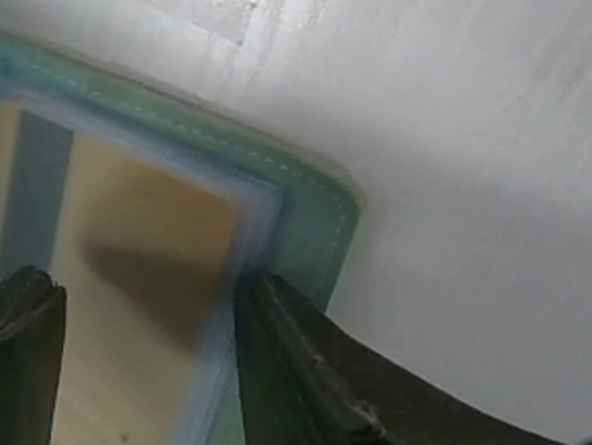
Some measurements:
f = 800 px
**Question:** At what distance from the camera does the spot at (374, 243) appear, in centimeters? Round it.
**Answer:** 15

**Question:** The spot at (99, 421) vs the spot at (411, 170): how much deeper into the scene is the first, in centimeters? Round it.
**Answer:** 4

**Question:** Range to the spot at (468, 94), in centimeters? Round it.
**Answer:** 13

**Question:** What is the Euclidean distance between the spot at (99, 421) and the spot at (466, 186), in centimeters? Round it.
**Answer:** 10

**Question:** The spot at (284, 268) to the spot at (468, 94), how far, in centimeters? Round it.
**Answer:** 5

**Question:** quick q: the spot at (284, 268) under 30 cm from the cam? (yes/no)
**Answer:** yes

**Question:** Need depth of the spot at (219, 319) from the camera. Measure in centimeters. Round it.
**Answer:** 16

